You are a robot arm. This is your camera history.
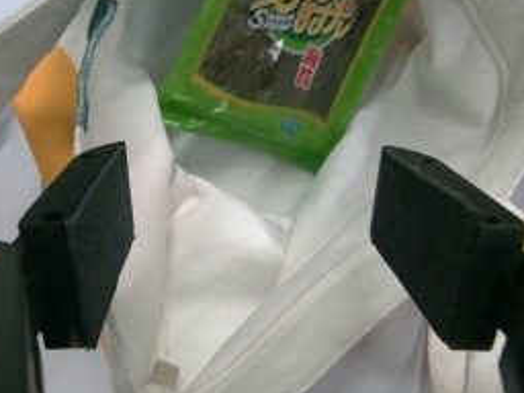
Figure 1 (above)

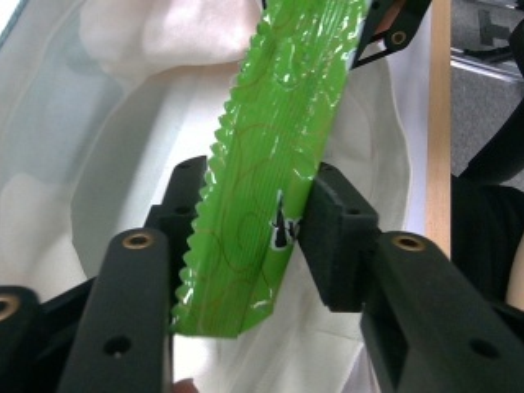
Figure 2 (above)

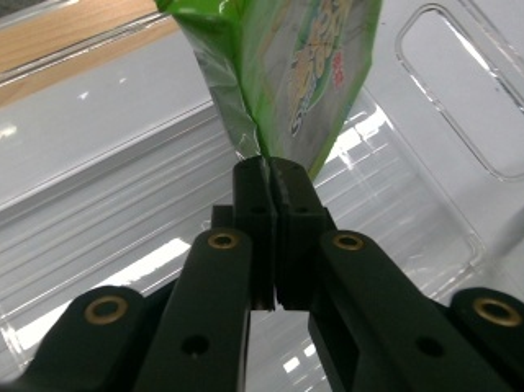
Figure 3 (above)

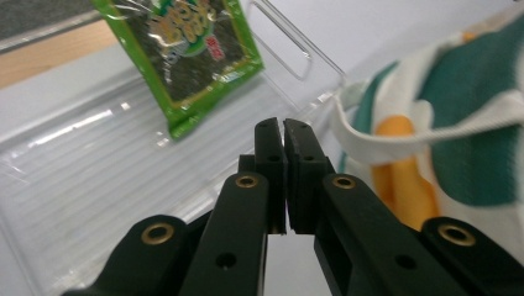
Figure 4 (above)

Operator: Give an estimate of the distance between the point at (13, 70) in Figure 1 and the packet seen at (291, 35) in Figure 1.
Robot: 13.4 cm
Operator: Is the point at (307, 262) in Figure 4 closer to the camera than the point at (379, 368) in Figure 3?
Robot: no
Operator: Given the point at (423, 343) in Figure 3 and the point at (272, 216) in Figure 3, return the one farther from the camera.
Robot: the point at (272, 216) in Figure 3
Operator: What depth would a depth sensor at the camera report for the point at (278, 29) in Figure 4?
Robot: 32.2 cm
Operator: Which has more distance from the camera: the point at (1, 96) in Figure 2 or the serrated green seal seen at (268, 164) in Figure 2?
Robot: the point at (1, 96) in Figure 2
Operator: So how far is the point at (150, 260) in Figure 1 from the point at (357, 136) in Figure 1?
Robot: 14.3 cm
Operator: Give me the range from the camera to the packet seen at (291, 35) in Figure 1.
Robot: 21.7 cm
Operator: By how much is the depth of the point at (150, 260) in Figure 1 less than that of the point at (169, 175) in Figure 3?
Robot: 3.2 cm
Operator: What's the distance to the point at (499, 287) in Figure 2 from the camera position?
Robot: 35.7 cm
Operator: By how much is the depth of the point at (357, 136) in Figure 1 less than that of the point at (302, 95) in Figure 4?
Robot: 3.8 cm
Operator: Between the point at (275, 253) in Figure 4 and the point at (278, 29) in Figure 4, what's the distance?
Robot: 25.1 cm
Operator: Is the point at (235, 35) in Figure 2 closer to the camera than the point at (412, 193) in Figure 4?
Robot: no
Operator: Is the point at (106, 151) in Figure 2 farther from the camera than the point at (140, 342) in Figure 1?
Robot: yes
